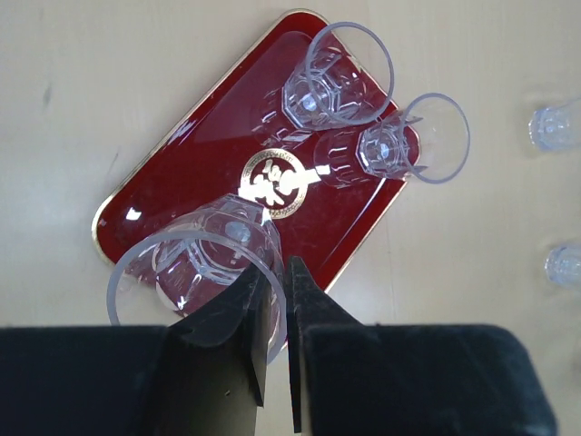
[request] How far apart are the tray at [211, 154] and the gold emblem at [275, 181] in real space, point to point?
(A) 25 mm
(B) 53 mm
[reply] (B)
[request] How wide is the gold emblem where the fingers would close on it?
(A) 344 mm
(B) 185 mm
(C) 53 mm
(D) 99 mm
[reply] (C)
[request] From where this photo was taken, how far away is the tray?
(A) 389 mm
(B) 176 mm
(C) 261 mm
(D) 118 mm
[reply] (C)
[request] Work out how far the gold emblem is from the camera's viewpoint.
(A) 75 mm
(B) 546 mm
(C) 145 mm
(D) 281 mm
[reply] (D)
